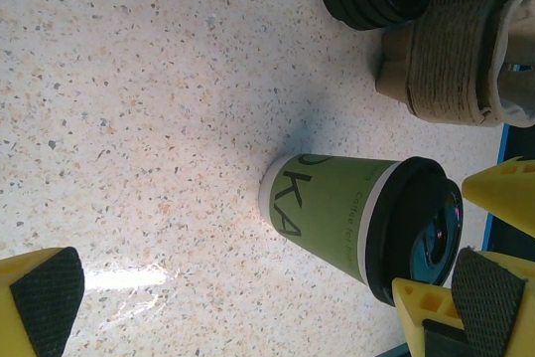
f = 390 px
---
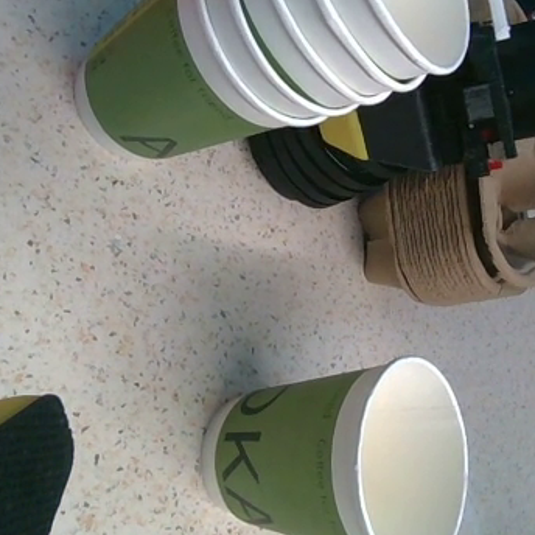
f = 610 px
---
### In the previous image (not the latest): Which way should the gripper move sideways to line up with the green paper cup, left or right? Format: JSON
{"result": "right"}

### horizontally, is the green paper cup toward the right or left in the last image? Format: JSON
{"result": "right"}

